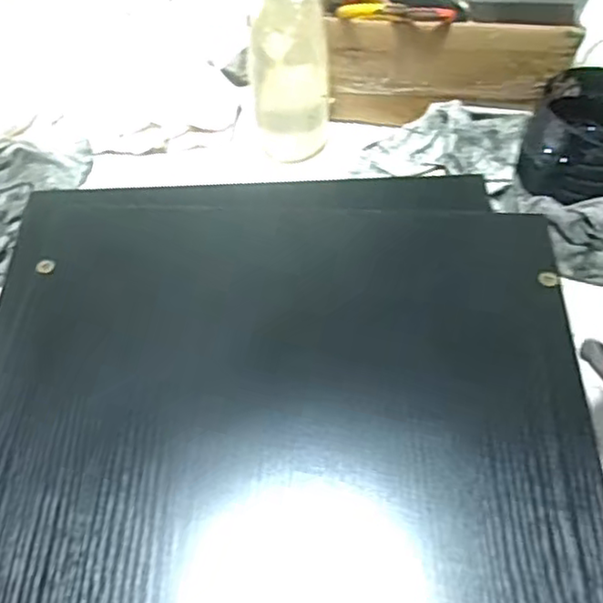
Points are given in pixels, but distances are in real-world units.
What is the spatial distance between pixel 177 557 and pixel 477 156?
45.8 centimetres

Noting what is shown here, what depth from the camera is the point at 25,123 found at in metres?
0.700

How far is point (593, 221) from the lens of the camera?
56.7cm

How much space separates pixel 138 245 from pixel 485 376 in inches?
10.56

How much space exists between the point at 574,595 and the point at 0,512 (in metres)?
0.318

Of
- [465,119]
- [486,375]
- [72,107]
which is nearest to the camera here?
[486,375]

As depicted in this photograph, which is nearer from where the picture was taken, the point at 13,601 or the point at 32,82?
the point at 13,601

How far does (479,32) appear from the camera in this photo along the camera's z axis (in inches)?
23.26

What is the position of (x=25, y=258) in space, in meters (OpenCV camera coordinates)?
(-0.209, -0.033, 0.479)

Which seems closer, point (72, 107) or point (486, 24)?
point (486, 24)

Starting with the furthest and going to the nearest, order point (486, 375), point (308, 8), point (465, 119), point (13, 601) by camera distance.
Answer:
point (465, 119) → point (308, 8) → point (486, 375) → point (13, 601)

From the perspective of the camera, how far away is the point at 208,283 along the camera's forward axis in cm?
49.1

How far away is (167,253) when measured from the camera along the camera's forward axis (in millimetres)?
500

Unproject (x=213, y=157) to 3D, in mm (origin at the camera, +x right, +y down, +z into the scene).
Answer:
(-92, -150, 665)

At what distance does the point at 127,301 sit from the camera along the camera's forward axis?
0.463 m

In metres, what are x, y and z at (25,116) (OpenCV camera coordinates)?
(-0.310, -0.208, 0.708)

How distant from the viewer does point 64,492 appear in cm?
38.0

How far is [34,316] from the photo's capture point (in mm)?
449

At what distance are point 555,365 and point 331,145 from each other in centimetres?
35.3

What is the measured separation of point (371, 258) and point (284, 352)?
0.116 meters

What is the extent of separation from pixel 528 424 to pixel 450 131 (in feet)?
1.077

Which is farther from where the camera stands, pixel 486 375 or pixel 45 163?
pixel 45 163

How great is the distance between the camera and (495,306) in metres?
0.450
